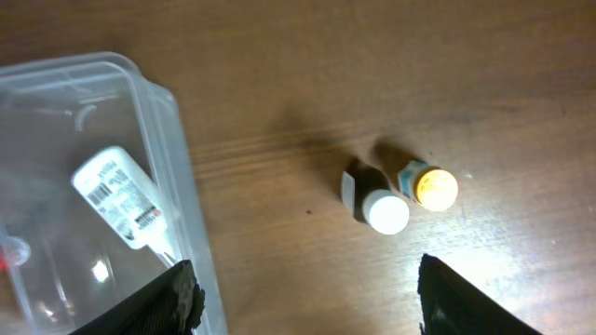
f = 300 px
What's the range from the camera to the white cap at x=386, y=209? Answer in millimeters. around 222 mm
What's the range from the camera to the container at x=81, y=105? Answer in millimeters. around 313 mm
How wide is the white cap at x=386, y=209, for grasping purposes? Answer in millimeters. around 35 mm
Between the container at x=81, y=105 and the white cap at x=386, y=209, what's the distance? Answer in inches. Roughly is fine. around 13 in
